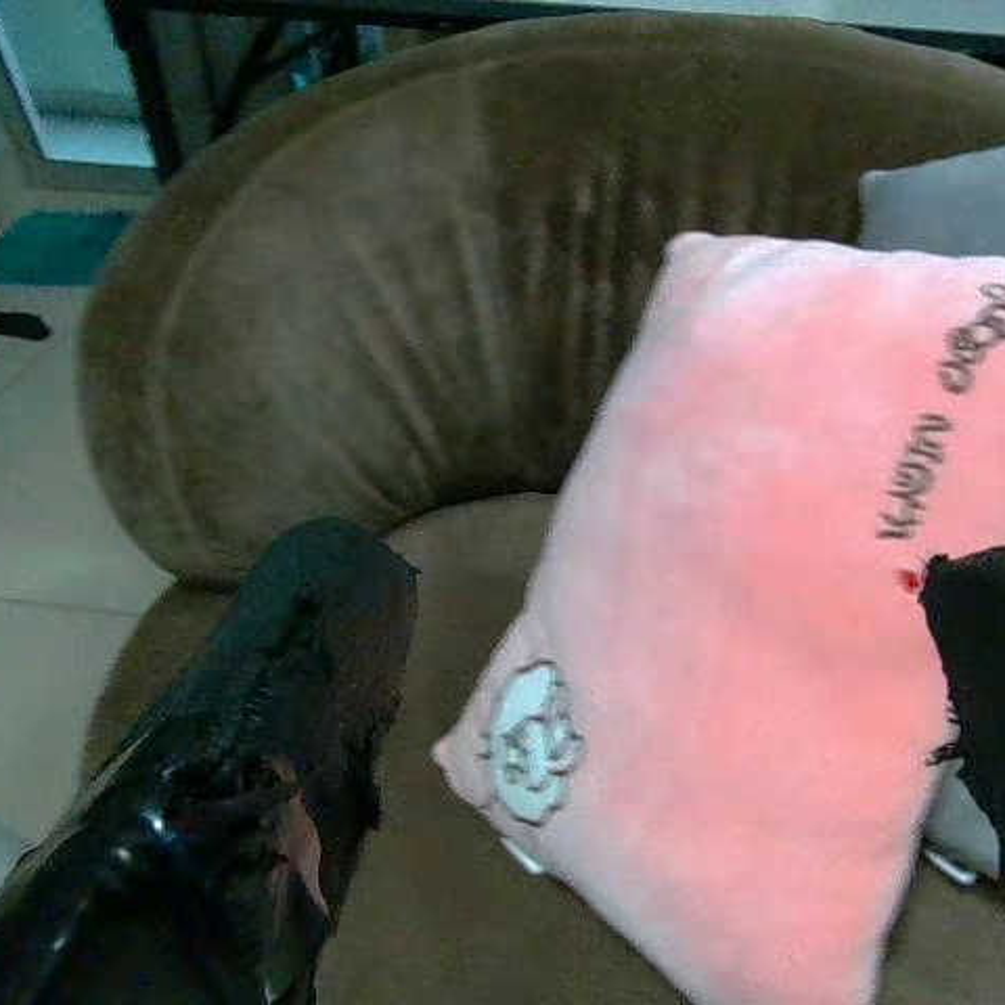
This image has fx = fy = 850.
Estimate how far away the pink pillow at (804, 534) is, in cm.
41.4
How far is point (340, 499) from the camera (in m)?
0.68
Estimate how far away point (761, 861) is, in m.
0.38
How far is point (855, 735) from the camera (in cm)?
37.5
